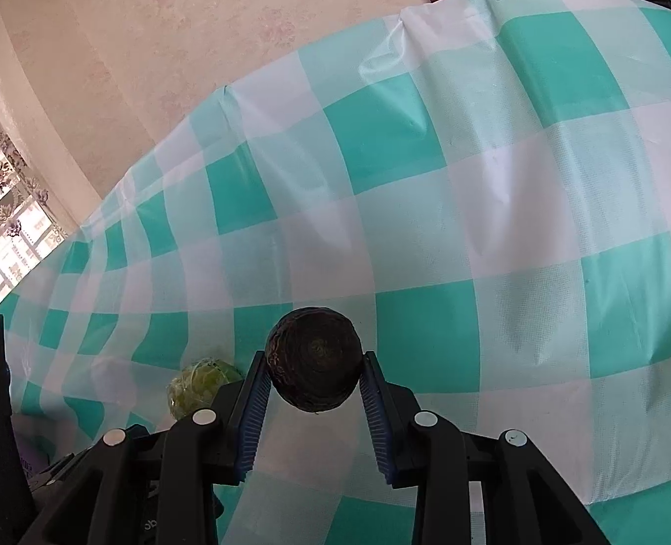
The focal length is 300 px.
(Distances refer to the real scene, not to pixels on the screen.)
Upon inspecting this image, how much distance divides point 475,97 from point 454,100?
0.44 inches

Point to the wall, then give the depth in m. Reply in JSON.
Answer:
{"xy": [164, 57], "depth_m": 0.505}

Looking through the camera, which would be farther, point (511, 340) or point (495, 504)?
point (511, 340)

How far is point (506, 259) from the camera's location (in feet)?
0.420

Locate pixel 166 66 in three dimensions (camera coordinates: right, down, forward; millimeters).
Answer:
(-392, -505, 524)

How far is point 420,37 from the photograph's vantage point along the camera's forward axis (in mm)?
120

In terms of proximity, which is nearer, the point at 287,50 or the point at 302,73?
the point at 302,73

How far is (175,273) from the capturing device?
0.823 feet

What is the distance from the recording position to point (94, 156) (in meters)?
0.558

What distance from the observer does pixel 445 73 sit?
0.121m

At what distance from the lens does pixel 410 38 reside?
0.122 m

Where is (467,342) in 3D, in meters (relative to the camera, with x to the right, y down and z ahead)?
(0.066, 0.034, 0.138)

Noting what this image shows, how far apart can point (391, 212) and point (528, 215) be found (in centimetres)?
7.2

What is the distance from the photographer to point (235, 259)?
8.54 inches

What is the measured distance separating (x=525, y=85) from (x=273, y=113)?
0.145 m

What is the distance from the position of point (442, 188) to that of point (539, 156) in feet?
0.173

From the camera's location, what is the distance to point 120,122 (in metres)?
0.611

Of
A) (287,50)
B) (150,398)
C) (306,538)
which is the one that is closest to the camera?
(306,538)
